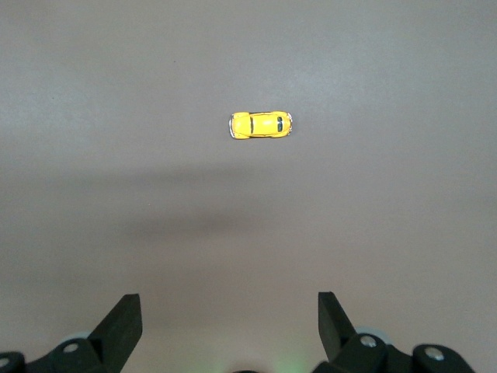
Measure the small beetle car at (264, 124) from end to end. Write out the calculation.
Physical size ~ 11.0 cm
Edge pixels: (229, 126), (291, 124)
Size in the image = sqrt((291 - 229)**2 + (126 - 124)**2) = 62 px
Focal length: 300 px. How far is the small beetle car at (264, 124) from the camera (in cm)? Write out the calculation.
Distance = focal length * physical size / size in the image = 300 * 11.0 / 62 = 53.2 cm
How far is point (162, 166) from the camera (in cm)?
58.0
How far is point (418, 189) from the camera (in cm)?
56.5
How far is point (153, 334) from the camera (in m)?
0.654
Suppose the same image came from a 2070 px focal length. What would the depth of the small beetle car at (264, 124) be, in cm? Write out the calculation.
Distance = focal length * physical size / size in the image = 2070 * 11.0 / 62 = 367.3 cm
